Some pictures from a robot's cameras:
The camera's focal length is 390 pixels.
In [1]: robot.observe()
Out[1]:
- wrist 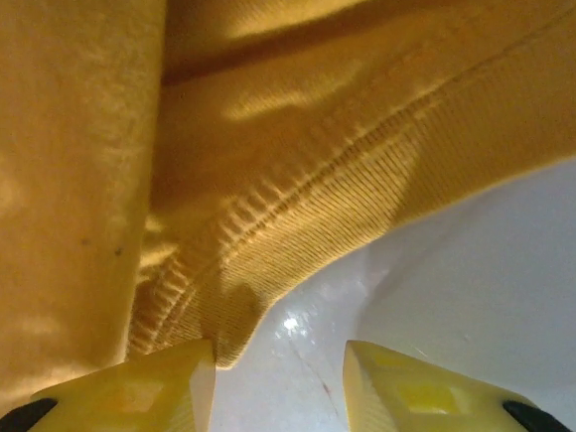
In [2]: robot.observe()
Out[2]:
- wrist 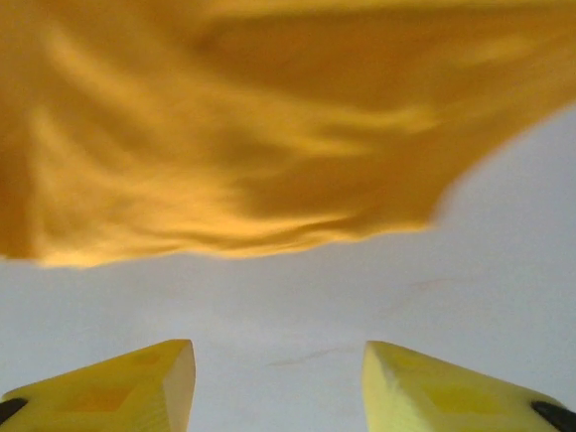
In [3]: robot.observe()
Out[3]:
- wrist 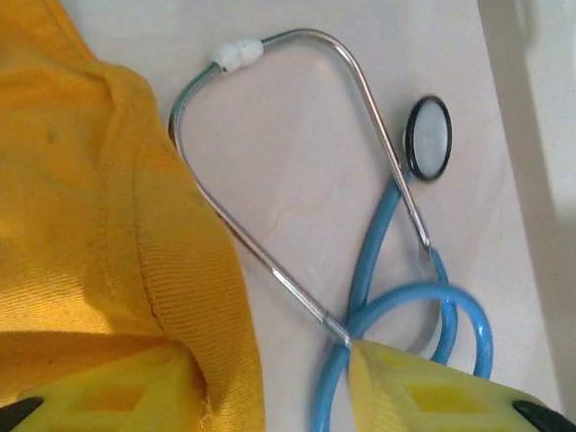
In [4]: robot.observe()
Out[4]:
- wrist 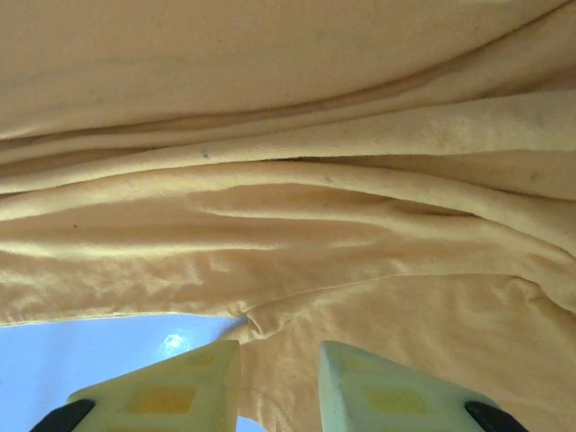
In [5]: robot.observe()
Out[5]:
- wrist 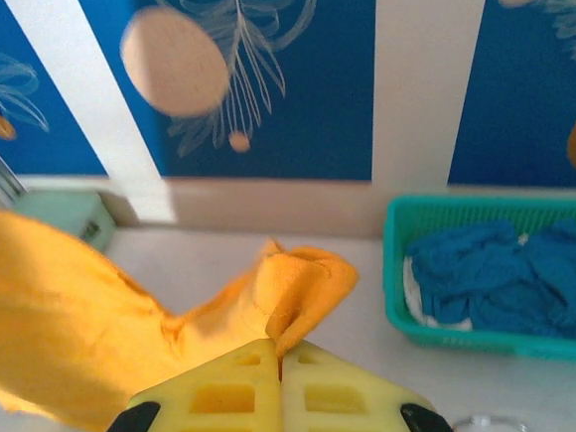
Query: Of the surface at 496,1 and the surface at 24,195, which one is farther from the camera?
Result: the surface at 24,195
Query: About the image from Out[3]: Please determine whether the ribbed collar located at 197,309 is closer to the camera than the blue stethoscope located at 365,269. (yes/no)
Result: Yes.
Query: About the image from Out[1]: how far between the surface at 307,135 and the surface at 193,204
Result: approx 28 mm
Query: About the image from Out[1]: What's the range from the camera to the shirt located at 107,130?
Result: The depth is 70 mm.
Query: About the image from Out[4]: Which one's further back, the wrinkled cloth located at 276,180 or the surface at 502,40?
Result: It's the wrinkled cloth located at 276,180.
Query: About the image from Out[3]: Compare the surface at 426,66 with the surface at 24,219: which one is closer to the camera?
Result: the surface at 24,219
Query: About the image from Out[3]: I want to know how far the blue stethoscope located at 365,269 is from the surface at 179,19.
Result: Looks like 141 mm.
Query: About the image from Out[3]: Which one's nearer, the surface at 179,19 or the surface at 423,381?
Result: Going with the surface at 423,381.
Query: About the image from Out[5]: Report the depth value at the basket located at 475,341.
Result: It's roughly 511 mm from the lens.
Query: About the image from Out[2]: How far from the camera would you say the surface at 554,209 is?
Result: Looks like 161 mm.
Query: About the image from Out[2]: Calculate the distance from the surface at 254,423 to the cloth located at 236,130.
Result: ~149 mm
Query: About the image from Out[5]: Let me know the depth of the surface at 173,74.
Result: Depth: 604 mm.
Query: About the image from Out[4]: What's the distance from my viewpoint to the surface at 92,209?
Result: Roughly 240 mm from the viewpoint.
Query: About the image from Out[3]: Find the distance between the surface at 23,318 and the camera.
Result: Somewhere near 101 mm.
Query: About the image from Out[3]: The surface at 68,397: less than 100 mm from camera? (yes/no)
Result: Yes.
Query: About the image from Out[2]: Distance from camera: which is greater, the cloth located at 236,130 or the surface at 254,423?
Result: Farther: the surface at 254,423
